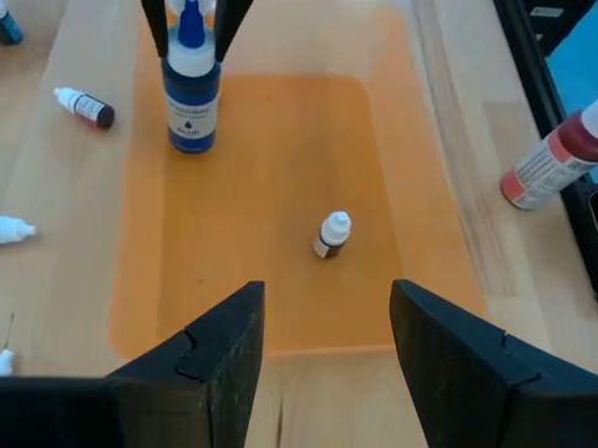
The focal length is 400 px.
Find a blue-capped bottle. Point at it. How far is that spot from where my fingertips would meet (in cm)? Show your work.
Where the fingertips would meet: pixel (317, 299), depth ≈ 11.0 cm
Blue-capped bottle: pixel (192, 69), depth ≈ 23.0 cm
Forward = object depth − fingertip depth = 23.0 − 11.0 = 12.0 cm
Right of the fingertips ≈ -6.0 cm
Down from the fingertips ≈ -11.0 cm
Straight-line distance = √(forward² + right² + down²) = √(12.0² + (-6.0)² + (-11.0)²) = 17.3 cm
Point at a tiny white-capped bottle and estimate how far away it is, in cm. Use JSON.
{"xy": [335, 228], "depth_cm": 24.7}
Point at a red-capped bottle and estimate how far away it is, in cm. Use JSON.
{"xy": [584, 138], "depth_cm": 25.0}
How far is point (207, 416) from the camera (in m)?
0.060
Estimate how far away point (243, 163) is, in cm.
30.8
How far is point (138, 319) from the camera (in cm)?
25.0
